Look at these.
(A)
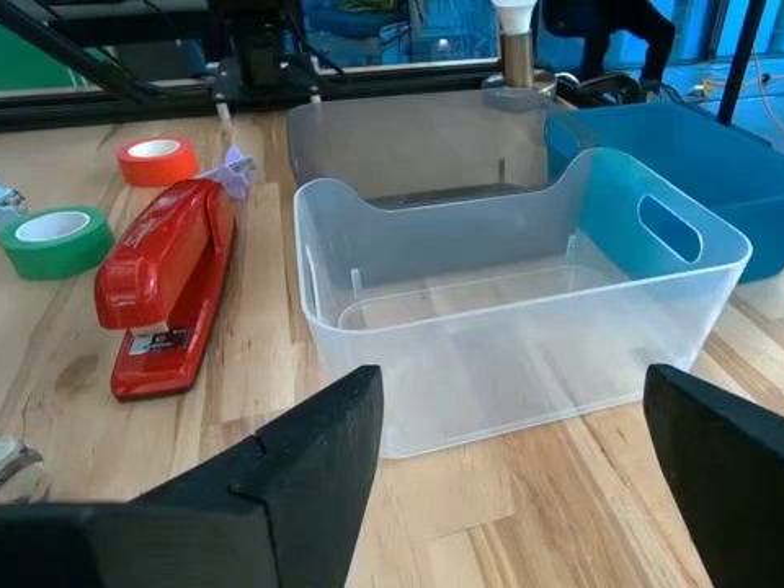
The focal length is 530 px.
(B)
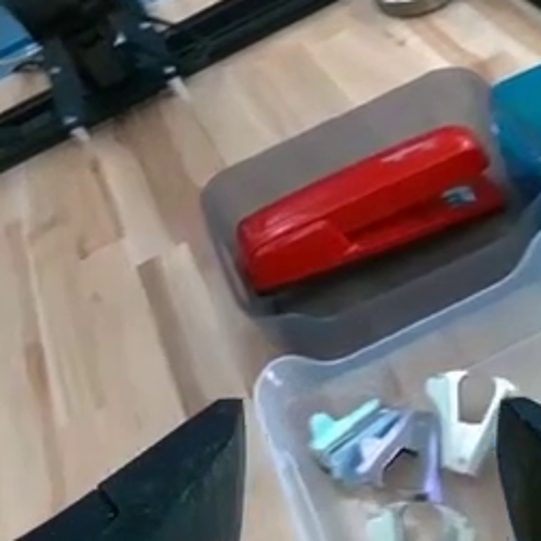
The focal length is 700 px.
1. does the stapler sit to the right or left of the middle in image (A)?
left
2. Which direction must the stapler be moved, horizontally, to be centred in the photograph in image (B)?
left
